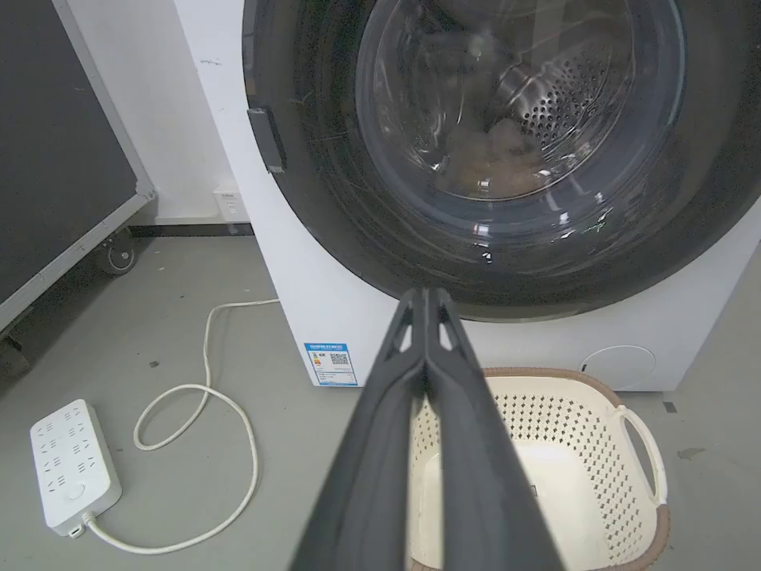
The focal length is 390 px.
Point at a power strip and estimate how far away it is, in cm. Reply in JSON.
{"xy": [79, 484], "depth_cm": 56.5}
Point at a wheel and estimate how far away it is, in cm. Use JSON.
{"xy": [5, 355], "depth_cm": 74.5}
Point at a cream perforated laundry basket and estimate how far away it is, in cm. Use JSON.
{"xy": [565, 415], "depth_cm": 55.6}
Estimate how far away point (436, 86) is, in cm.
39.3
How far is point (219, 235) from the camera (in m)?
1.176
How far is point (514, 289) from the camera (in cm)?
45.0
